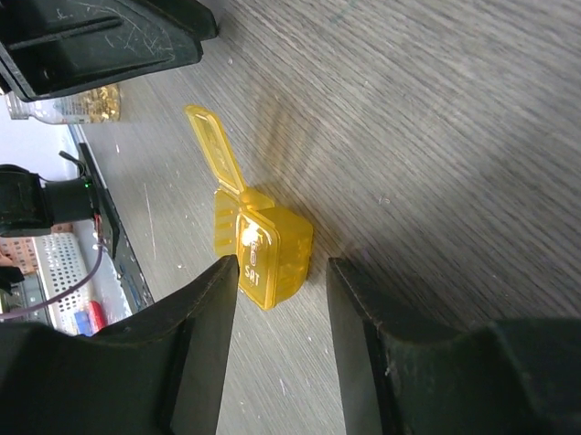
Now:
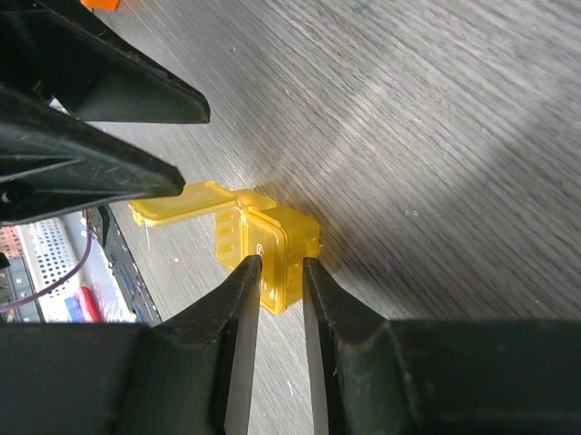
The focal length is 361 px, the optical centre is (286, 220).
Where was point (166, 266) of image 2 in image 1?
[170, 273]
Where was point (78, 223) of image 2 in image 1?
[90, 237]
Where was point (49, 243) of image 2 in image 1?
[63, 258]
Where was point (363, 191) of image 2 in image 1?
[343, 184]
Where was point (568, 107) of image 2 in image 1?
[507, 93]
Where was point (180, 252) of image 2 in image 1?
[183, 258]
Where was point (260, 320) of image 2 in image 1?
[253, 318]
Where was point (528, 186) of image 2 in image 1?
[480, 168]
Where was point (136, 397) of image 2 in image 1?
on the gripper
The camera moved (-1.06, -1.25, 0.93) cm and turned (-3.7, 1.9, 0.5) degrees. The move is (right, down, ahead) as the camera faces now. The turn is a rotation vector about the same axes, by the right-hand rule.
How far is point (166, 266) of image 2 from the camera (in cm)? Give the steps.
Match in image 1: (170, 273)
Lens distortion: small
Without the rotation = (170, 273) rotated by (3.7, -1.9, -0.5) degrees = (158, 251)
Shift in y = 251 - 266 = -15 px
Pixels from centre = 251 - 220 = 31 px
Depth = (focal length × move down - pixels from centre × move ahead) / shift = (361 × (-1.25) - 31 × 0.93) / (-15) = (-451.25 - 28.83) / (-15) = -480.08 / (-15) = 32.0 cm
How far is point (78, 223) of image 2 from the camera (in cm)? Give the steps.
Match in image 1: (90, 237)
Lens distortion: small
Without the rotation = (90, 237) rotated by (3.7, -1.9, -0.5) degrees = (74, 216)
Shift in y = 216 - 223 = -7 px, too small to triangulate
Estimated depth ≈ 69.5 cm
